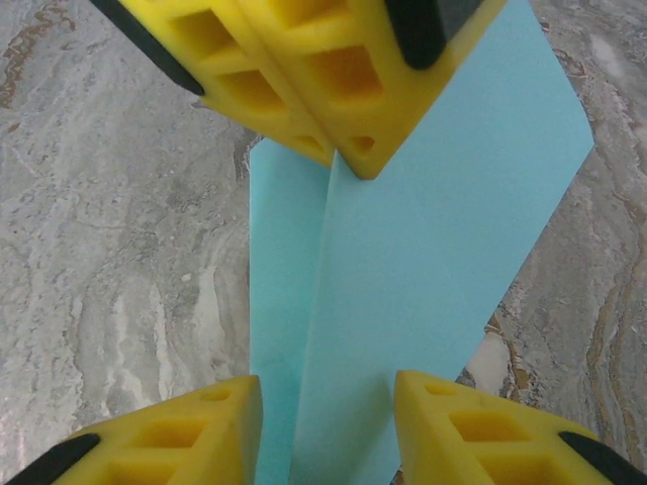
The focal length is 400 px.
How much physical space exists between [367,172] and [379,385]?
5.2cm

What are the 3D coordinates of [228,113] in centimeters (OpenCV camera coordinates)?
(-1.9, -2.5, 7.6)

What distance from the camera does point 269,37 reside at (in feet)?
0.175

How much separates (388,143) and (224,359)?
74mm

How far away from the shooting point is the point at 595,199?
14.8 centimetres

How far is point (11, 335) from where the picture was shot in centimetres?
10.5

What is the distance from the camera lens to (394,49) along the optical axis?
0.048 m

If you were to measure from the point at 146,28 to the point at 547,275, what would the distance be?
131 millimetres

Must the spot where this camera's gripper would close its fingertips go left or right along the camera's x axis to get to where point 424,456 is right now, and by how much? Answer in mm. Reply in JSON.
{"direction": "right", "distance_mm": 17}

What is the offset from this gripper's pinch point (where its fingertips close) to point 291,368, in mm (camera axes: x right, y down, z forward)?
(-10, -1, 14)

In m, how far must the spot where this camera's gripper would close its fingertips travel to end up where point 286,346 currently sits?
0.021

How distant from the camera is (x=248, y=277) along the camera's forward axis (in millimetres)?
119

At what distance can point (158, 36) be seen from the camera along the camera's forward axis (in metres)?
0.062

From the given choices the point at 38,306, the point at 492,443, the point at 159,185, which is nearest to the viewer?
the point at 492,443

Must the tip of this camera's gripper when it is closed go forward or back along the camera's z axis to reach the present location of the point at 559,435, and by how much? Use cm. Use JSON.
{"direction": "back", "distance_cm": 3.1}

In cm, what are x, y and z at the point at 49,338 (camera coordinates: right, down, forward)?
(-7.4, 2.6, 10.5)

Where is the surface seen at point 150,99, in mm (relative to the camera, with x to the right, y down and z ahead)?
(-68, -56, 152)

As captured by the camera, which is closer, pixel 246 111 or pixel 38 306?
pixel 246 111

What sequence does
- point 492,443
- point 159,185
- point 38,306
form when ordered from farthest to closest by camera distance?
point 159,185 > point 38,306 > point 492,443

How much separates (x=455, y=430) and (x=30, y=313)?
0.112m

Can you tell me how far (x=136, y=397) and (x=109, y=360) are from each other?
1.3cm

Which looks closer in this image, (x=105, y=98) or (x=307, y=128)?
(x=307, y=128)

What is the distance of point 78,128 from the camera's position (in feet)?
0.464

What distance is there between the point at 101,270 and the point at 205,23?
8.4cm

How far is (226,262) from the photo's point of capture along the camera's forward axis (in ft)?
0.398

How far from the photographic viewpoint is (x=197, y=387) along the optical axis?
103mm
